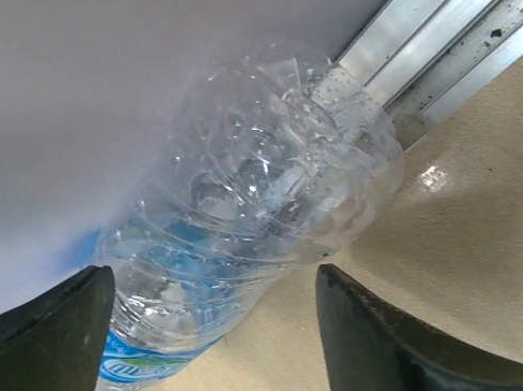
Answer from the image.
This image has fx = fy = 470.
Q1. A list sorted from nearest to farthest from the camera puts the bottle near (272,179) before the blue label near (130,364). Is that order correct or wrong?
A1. Correct.

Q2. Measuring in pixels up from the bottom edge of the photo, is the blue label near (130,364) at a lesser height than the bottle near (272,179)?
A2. Yes.

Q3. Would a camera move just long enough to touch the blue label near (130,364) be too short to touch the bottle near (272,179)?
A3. No.

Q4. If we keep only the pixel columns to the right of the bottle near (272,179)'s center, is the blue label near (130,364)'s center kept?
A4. No.

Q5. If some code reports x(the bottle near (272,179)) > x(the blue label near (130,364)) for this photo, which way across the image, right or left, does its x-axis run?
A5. Right.

